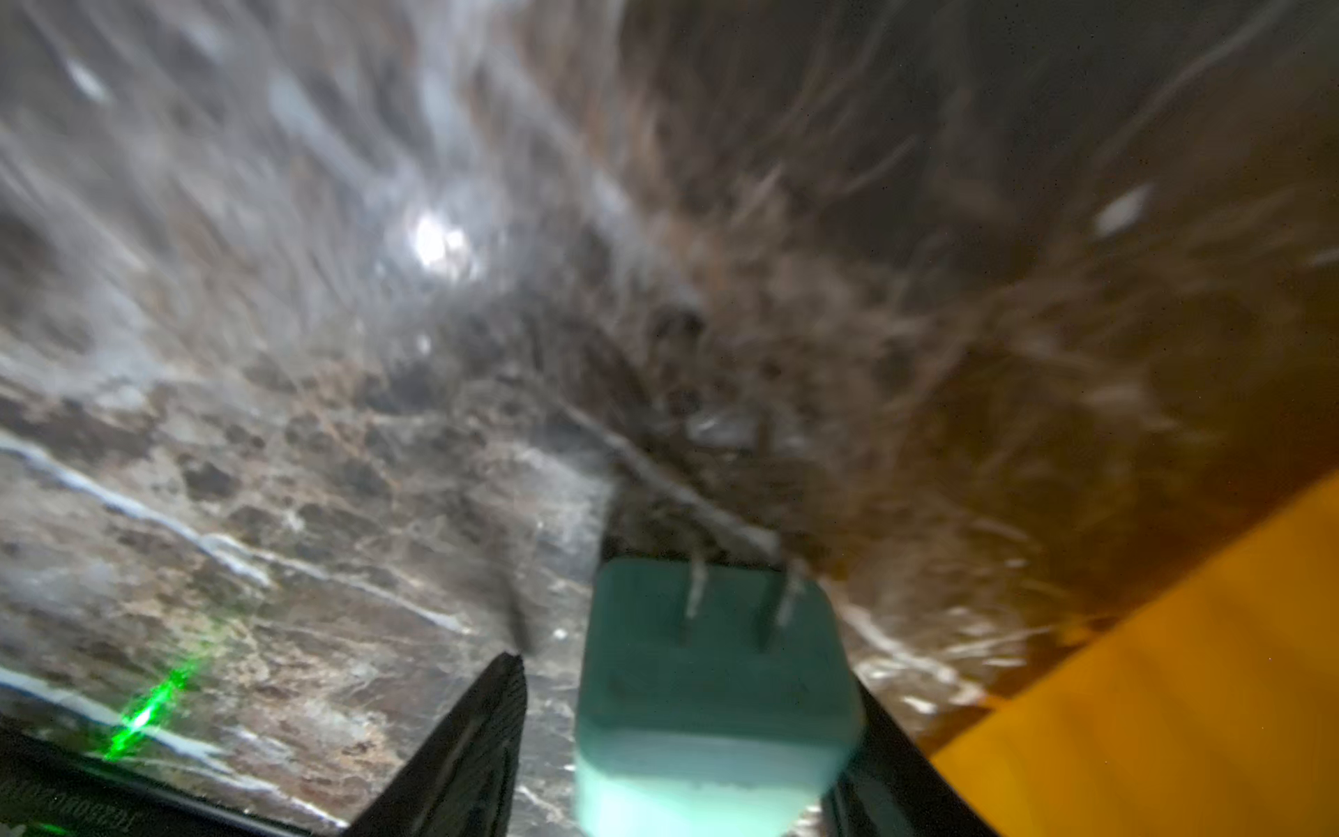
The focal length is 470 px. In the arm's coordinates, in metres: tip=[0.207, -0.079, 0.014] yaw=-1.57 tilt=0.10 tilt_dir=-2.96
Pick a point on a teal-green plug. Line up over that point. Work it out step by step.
Teal-green plug: pixel (713, 689)
Where the gripper would land: (660, 674)
Gap right in the picture ≈ 0.007 m
Gap up in the picture ≈ 0.024 m, ignoring height (the point only appears below the landing spot because of the viewpoint)
Picture right, in the arm's axes = (cos(yaw), sin(yaw)) = (cos(-1.57), sin(-1.57)) = (0.001, -1.000)
Picture up, in the arm's axes = (-sin(yaw), cos(yaw)) = (1.000, 0.001)
Move = gap right * picture right + gap up * picture up = 0.007 * (0.001, -1.000) + 0.024 * (1.000, 0.001) = (0.024, -0.007) m
New position = tip + move = (0.207, -0.079) + (0.024, -0.007) = (0.231, -0.086) m
Length of the move = sqrt(0.024^2 + (-0.007)^2) = 0.025 m
Lined up before moving (within 0.02 m)? 0.025 >= 0.02, so no
